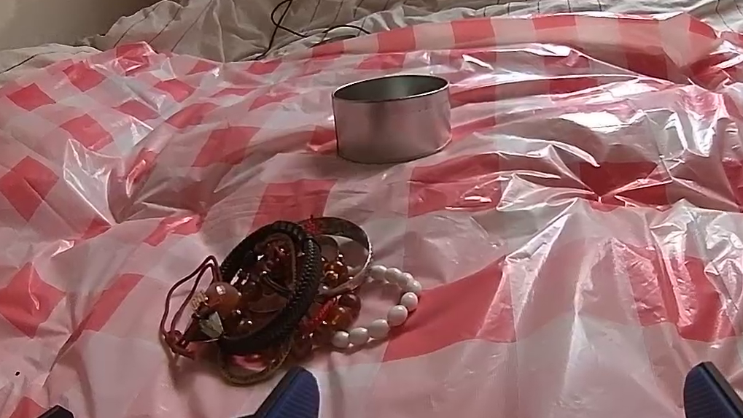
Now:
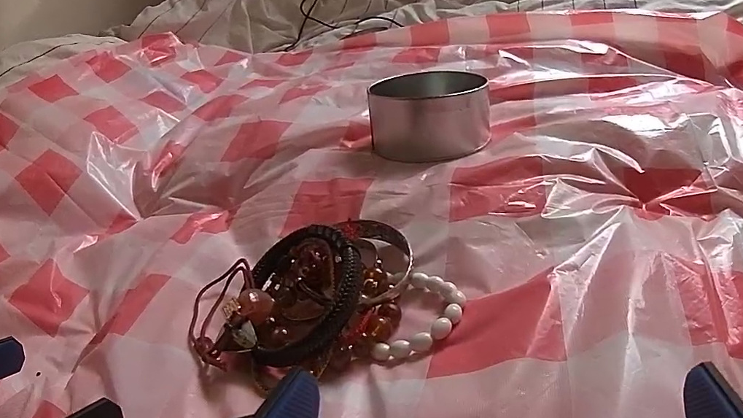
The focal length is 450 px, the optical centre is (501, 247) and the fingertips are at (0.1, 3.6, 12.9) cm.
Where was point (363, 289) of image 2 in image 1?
[324, 280]
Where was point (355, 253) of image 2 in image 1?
[315, 246]
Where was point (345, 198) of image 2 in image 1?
[309, 198]
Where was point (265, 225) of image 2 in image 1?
[233, 225]
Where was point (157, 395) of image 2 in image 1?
[129, 385]
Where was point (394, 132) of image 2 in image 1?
[357, 134]
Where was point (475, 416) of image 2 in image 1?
[425, 395]
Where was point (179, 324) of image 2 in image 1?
[150, 320]
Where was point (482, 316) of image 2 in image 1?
[437, 303]
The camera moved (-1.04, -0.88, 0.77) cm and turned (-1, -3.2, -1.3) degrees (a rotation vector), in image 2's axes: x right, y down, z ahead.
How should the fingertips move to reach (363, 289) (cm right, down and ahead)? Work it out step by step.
In image 1: (324, 280)
Lens distortion: small
Corrected for the turn = (324, 280) rotated by (1, 3.2, 1.3) degrees = (352, 268)
Shift in y = 268 - 289 = -21 px
Pixels from centre = 268 - 247 = 21 px
Depth = (focal length * move down - pixels from centre * move ahead) / shift = (450 * (-0.88) - 21 * 0.77) / (-21) = (-396 - 16.17) / (-21) = -412.17 / (-21) = 19.6 cm
Right of the camera: about -6.2 cm
Down from the camera: about 1.9 cm
Offset = (right, down, depth) - fingertips = (-6.2, 1.9, 19.6) - (0.1, 3.6, 12.9) = (-6.3, -1.7, 6.7) cm
Is that point where the fingertips would close? no
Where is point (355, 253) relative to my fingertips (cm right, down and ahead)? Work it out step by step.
In image 1: (315, 246)
Lens distortion: small
Corrected for the turn = (315, 246) rotated by (1, 3.2, 1.3) degrees = (344, 234)
Shift in y = 234 - 253 = -19 px
Pixels from centre = 234 - 247 = -13 px
Depth = (focal length * move down - pixels from centre * move ahead) / shift = (450 * (-0.88) - (-13) * 0.77) / (-19) = (-396 - (-10.01)) / (-19) = -385.99 / (-19) = 20.3 cm
Right of the camera: about -6.8 cm
Down from the camera: about 0.3 cm
Offset = (right, down, depth) - fingertips = (-6.8, 0.3, 20.3) - (0.1, 3.6, 12.9) = (-6.9, -3.3, 7.4) cm
Is that point where the fingertips would close? no
